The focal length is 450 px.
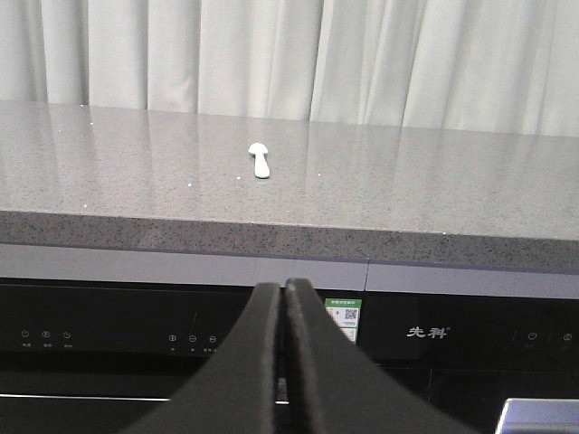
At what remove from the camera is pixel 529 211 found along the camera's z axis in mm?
588

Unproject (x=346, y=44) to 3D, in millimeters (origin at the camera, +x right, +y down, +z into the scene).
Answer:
(157, -356, 1042)

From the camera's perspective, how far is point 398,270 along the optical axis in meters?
0.531

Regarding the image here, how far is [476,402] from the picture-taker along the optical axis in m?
0.610

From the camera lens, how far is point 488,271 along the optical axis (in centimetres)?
53.4

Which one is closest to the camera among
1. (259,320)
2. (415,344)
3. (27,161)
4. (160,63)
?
(259,320)

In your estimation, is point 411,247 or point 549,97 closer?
point 411,247

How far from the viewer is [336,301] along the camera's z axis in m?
0.547

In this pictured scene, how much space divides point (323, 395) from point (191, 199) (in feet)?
1.614

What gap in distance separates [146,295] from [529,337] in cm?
47.7

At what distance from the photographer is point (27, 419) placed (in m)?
0.583

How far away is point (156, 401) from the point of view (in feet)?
1.831

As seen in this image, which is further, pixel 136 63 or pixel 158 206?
pixel 136 63

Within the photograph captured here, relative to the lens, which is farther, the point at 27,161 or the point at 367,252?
the point at 27,161

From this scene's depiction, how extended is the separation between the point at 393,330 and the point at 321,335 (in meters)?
0.512

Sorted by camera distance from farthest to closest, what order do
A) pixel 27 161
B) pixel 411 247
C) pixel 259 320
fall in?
pixel 27 161 > pixel 411 247 > pixel 259 320

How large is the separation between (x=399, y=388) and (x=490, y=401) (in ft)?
2.116

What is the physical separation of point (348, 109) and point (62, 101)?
2.241 feet

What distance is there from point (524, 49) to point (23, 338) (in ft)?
3.723

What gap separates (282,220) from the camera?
19.98 inches

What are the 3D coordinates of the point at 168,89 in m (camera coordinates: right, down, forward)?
(-0.259, -0.257, 1.066)

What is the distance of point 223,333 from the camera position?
55.8 cm

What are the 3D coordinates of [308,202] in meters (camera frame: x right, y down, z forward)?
(0.038, 0.005, 0.564)
